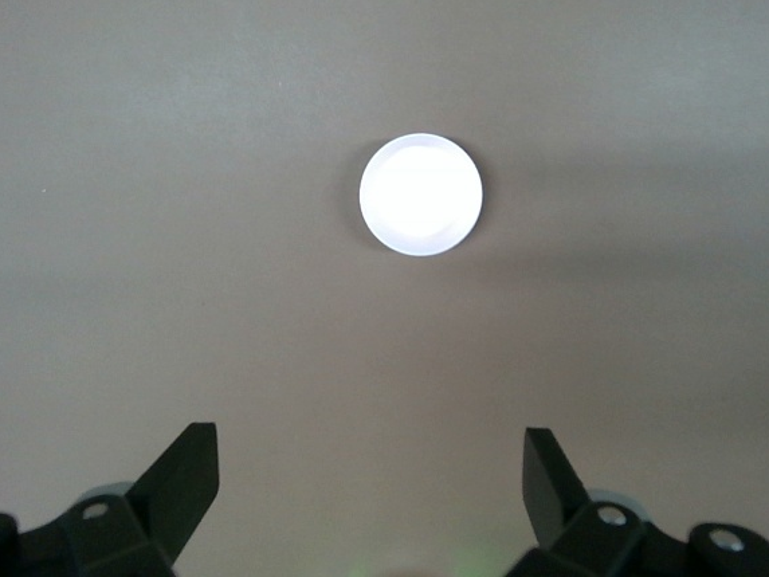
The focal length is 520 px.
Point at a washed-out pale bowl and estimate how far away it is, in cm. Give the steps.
Location: (423, 195)
Endpoints: (359, 194), (483, 194)
Size in the image = 483 - 359 = 124 px
Physical size ≈ 12.4 cm
Depth = focal length · physical size / size in the image = 520 · 12.4 / 124 = 52.0 cm
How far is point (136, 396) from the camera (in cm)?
60.9
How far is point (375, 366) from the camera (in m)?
0.595
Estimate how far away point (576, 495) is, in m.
0.115
